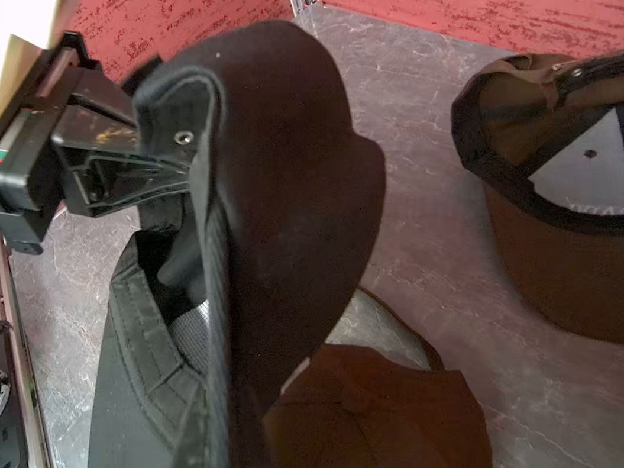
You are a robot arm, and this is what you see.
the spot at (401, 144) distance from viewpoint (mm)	521
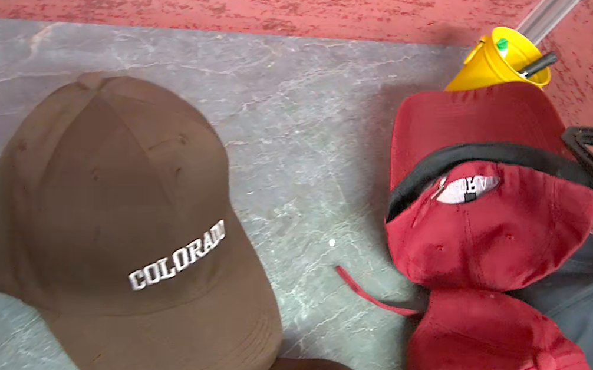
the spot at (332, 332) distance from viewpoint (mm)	368
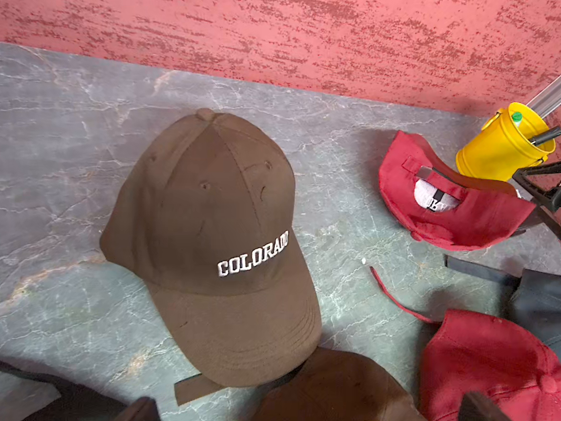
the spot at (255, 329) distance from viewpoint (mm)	300
